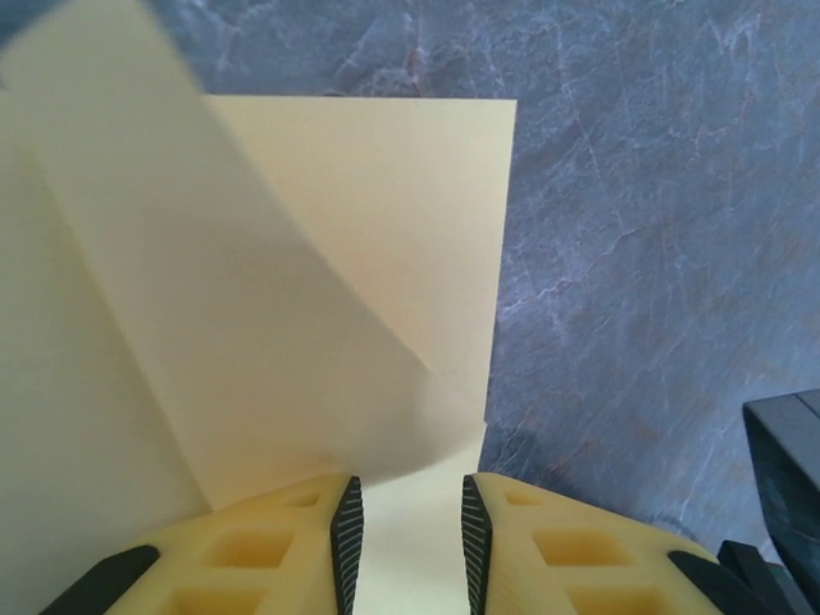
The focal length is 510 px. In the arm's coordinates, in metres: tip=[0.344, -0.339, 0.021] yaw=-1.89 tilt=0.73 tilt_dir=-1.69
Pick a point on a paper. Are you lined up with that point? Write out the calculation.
Paper: at (305, 327)
Where the gripper would land if lowered vertically: (388, 479)
Error right in the image ≈ -0.015 m
Error up in the image ≈ 0.035 m
Image right, in the arm's axes = (cos(yaw), sin(yaw)) = (cos(-1.89), sin(-1.89)) = (-0.314, -0.949)
Image up, in the arm's axes = (-sin(yaw), cos(yaw)) = (0.949, -0.314)
Move = error right × image right + error up × image up = -0.015 × (-0.314, -0.949) + 0.035 × (0.949, -0.314) = (0.038, 0.003) m
New position = tip + move = (0.344, -0.339) + (0.038, 0.003) = (0.382, -0.336) m
Distance to move = √(0.038² + 0.003²) = 0.038 m
Lined up (within 0.02 m)? 0.038 ≥ 0.02, so no
